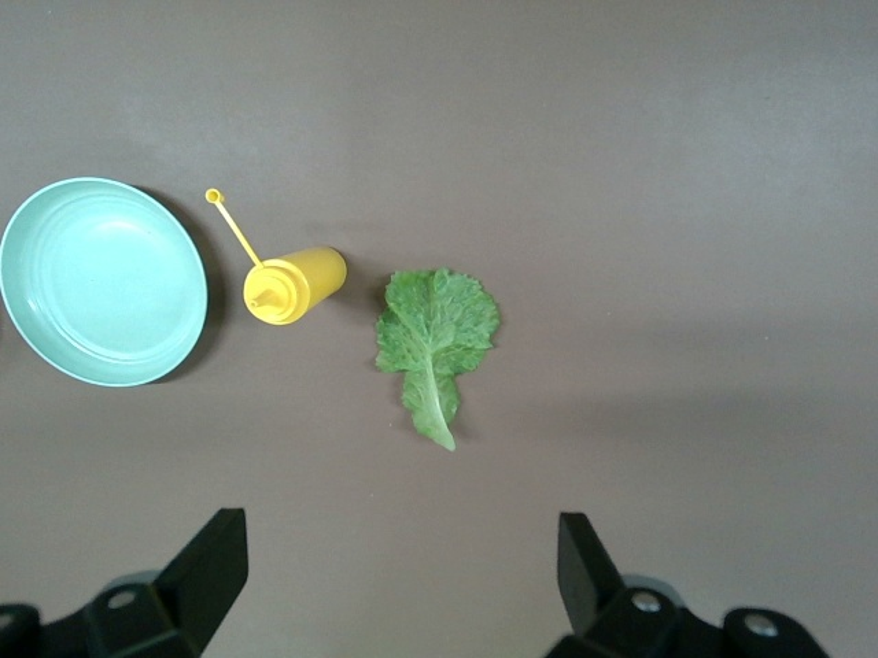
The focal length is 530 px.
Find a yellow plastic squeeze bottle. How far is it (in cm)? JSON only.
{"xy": [284, 287], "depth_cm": 36.3}
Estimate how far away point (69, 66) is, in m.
0.479
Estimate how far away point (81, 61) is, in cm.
47.8
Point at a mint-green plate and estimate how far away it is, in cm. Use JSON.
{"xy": [102, 273], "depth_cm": 51.3}
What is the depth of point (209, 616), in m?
0.127
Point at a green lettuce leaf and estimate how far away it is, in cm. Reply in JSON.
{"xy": [441, 321], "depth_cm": 50.1}
